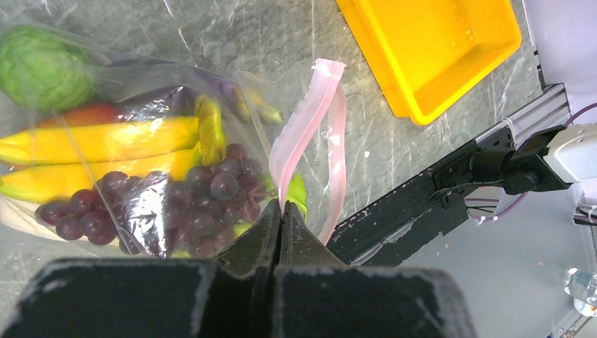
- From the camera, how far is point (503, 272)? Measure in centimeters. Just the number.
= 59.6
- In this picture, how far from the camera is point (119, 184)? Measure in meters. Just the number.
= 0.250
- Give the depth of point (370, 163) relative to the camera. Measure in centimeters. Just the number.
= 46.1
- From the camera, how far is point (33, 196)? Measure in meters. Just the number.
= 0.244
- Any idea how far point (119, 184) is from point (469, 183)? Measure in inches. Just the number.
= 20.2
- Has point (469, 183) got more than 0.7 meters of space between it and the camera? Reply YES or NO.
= NO.
